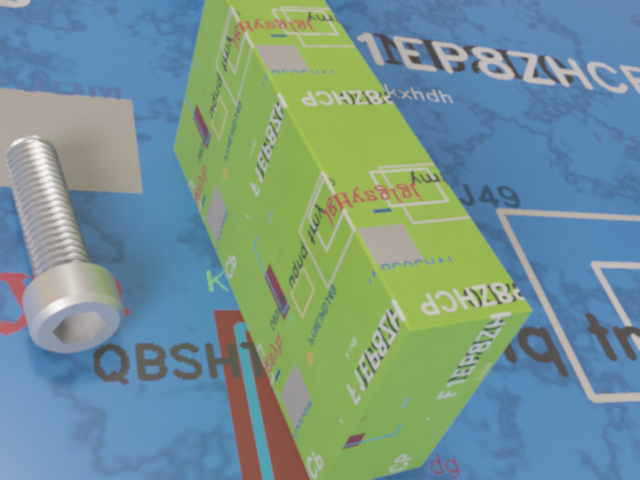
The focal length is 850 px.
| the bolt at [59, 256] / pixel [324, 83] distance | 108 millimeters |
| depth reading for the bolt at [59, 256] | 289 millimeters |
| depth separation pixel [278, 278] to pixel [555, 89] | 227 millimeters |
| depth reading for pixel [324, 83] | 289 millimeters |
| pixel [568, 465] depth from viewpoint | 320 millimeters |
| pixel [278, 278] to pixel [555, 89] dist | 296 millimeters |
